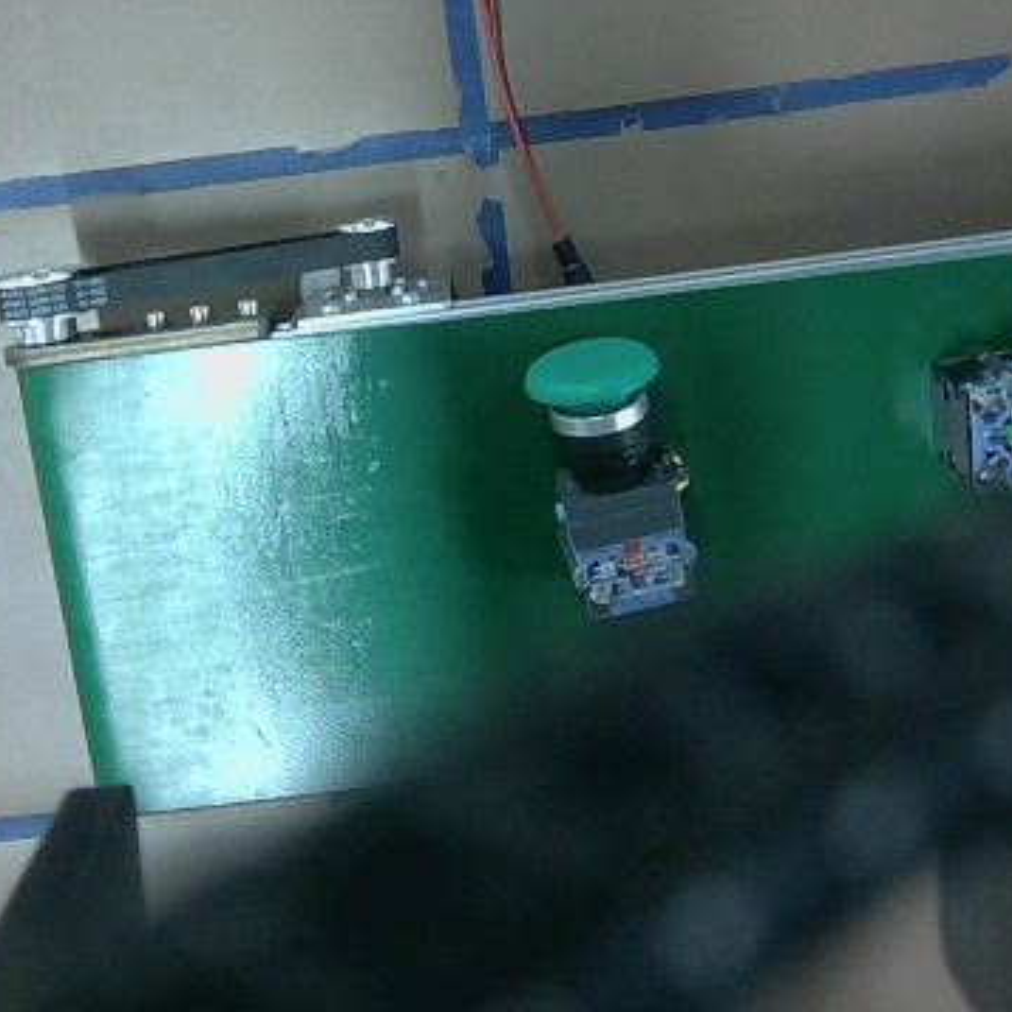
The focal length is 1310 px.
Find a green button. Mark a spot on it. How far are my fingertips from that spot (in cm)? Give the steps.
Where the fingertips would meet: pixel (526, 808), depth ≈ 16.0 cm
Green button: pixel (582, 375), depth ≈ 39.0 cm
Forward = object depth - fingertip depth = 39.0 - 16.0 = 23.0 cm
Right of the fingertips ≈ 3.5 cm
Down from the fingertips ≈ -4.6 cm
Distance = √(forward² + right² + down²) = √(23.0² + 3.5² + (-4.6)²) = 23.7 cm
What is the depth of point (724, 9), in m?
0.45
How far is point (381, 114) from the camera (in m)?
0.46
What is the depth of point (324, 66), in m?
0.45
